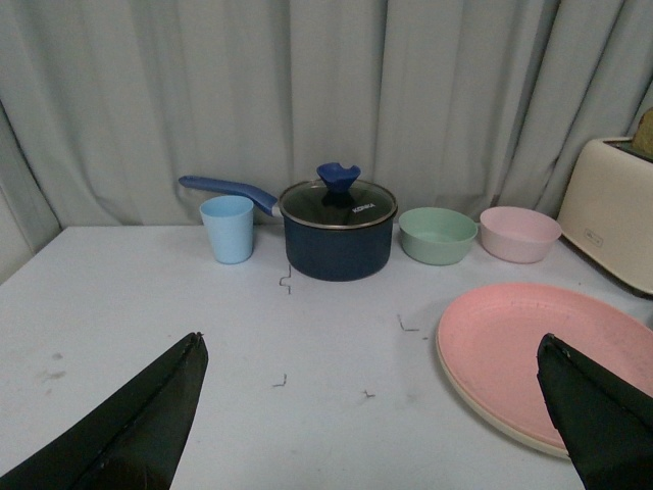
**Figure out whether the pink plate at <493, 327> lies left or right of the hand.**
right

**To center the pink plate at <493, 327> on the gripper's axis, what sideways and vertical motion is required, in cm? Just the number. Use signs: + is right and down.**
(19.0, 24.9)

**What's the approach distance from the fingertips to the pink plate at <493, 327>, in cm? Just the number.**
29.4

